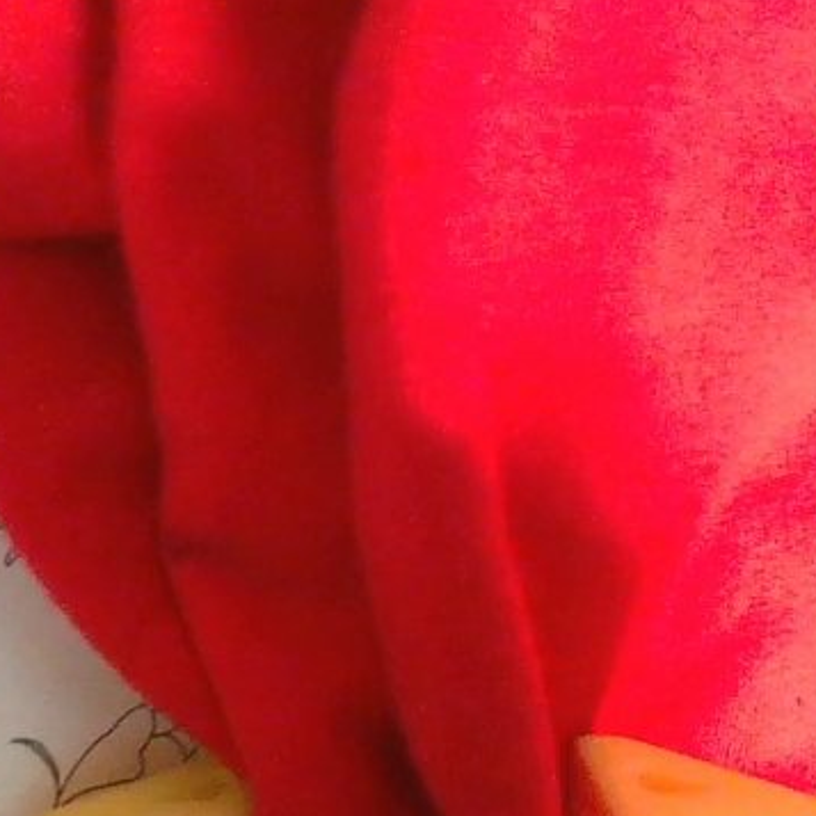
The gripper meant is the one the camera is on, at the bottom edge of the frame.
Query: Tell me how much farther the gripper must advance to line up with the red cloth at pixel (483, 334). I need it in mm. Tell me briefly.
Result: 8 millimeters from the fingertips.
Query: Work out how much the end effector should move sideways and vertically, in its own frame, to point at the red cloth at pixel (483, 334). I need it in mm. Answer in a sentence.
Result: Go 4 millimeters to the right and 46 millimeters up.
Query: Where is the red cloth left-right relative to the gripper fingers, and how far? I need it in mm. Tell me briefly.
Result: Should be 4 millimeters to the right.
